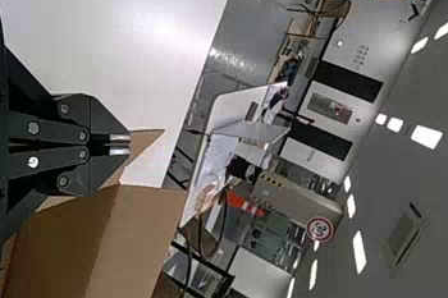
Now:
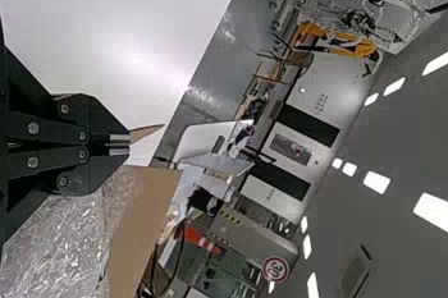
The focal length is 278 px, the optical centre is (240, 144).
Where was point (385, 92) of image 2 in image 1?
[437, 35]
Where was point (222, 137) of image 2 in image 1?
[254, 103]
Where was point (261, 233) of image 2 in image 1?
[303, 194]
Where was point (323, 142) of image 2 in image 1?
[364, 98]
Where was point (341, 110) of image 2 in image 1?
[383, 61]
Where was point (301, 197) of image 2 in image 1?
[343, 157]
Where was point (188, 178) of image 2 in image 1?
[224, 148]
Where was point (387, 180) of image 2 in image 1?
[438, 134]
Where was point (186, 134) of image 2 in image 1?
[216, 105]
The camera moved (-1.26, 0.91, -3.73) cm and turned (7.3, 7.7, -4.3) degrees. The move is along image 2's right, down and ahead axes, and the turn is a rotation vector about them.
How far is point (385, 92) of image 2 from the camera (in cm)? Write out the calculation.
Same point in image 1: (437, 35)
Lens distortion: small
Corrected for the turn = (437, 35) rotated by (-7.3, -7.7, 4.3) degrees = (385, 93)
Shift in y = 93 - 92 = 1 px, too small to triangulate
Estimated depth: about 757.3 cm
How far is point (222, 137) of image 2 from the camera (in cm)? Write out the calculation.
Same point in image 1: (254, 103)
Lens distortion: small
Corrected for the turn = (254, 103) rotated by (-7.3, -7.7, 4.3) degrees = (218, 138)
Shift in x = 218 - 222 = -4 px, too small to triangulate
Estimated depth: about 146.5 cm
